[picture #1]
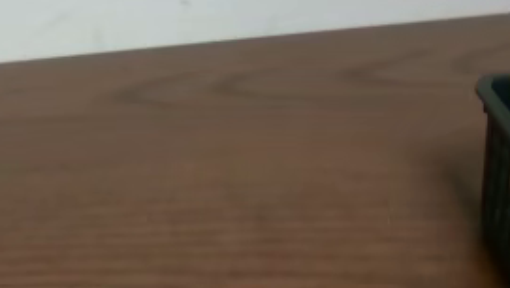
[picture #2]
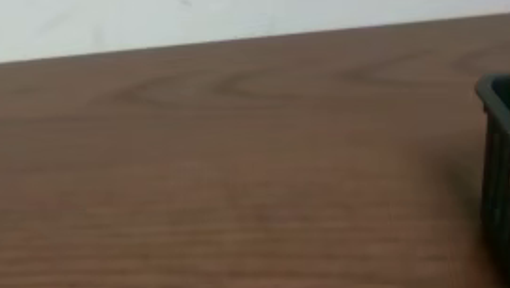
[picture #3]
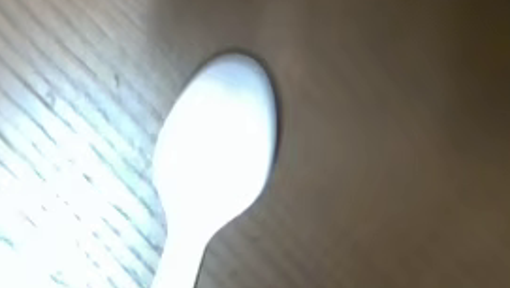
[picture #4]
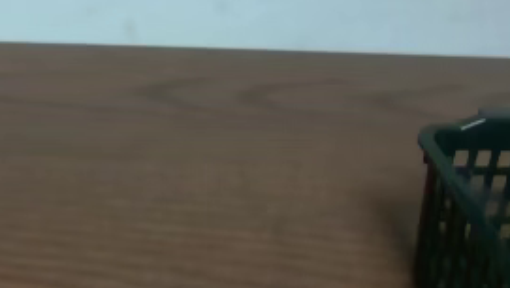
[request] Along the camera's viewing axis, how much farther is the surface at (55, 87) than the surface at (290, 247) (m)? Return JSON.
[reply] {"result_m": 0.137}
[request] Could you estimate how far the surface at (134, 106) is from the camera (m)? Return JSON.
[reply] {"result_m": 0.497}
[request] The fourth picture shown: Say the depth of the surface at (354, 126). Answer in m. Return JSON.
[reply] {"result_m": 0.502}
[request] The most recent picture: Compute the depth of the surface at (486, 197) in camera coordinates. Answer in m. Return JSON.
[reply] {"result_m": 0.357}
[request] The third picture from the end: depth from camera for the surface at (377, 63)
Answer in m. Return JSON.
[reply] {"result_m": 0.560}
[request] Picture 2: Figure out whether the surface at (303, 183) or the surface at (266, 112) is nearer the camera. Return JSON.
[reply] {"result": "surface at (303, 183)"}
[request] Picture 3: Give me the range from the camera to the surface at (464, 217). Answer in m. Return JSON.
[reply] {"result_m": 0.194}
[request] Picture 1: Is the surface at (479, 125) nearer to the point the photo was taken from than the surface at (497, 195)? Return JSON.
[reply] {"result": false}
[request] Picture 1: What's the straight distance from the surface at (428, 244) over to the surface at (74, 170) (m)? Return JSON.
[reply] {"result_m": 0.236}
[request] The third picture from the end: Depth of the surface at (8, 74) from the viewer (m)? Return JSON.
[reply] {"result_m": 0.554}
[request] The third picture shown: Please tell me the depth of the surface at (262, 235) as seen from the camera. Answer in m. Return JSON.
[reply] {"result_m": 0.194}
